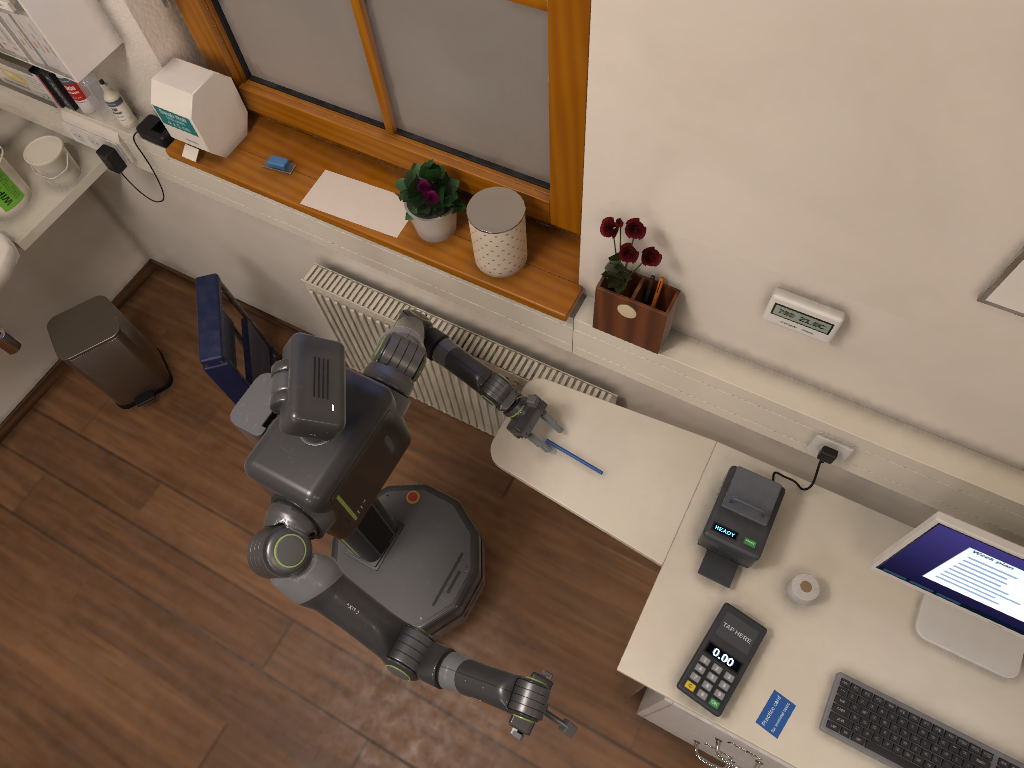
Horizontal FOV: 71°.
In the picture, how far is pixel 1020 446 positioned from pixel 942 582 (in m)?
0.323

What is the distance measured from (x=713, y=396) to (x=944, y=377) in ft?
1.604

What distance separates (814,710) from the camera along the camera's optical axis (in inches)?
63.13

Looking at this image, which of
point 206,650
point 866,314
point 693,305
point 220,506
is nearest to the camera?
point 866,314

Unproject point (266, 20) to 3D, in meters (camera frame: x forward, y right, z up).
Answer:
(1.757, -0.600, 0.888)

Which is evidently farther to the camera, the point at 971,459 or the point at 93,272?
the point at 93,272

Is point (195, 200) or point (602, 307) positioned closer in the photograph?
point (602, 307)

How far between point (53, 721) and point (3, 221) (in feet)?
5.634

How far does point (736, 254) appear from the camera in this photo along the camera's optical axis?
1.404m

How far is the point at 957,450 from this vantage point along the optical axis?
5.072 feet

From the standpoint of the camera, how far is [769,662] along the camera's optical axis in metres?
1.654

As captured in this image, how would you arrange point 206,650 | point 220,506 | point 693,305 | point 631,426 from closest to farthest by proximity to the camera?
1. point 693,305
2. point 631,426
3. point 206,650
4. point 220,506

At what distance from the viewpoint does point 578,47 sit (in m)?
1.308

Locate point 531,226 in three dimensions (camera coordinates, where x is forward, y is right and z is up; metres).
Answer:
(1.847, 0.050, 0.405)

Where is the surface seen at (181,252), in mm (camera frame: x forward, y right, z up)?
(3053, -1403, 558)

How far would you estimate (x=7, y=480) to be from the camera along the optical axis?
2.928m

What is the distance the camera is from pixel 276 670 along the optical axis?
2534mm

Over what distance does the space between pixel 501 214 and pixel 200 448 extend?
192.0 cm

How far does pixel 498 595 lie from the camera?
260.9cm

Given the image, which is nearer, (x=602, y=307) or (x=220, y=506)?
(x=602, y=307)

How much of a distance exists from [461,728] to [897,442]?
1.675 metres

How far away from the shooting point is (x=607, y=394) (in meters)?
2.105

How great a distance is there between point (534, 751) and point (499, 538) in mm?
723
